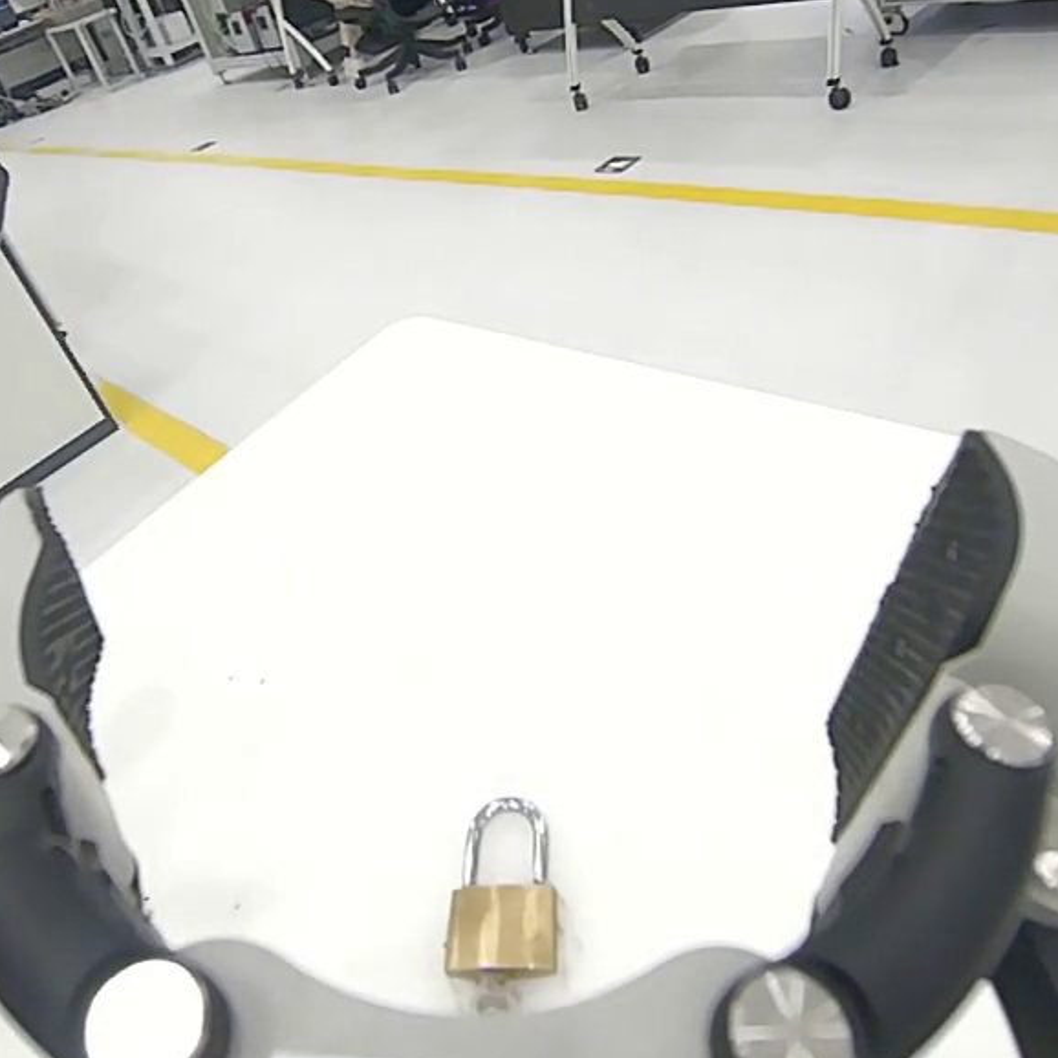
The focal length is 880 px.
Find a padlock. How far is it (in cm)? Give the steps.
Pixel: (500, 925)
Edge pixels: (502, 798), (502, 982)
Span in the image = 982 - 798 = 184 px
Physical span ~ 8.0 cm
Depth = focal length * physical span / span in the image = 880 * 8.0 / 184 = 38.3 cm
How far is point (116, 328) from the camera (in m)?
3.251
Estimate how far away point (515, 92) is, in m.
4.074
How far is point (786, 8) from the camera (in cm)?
389.3
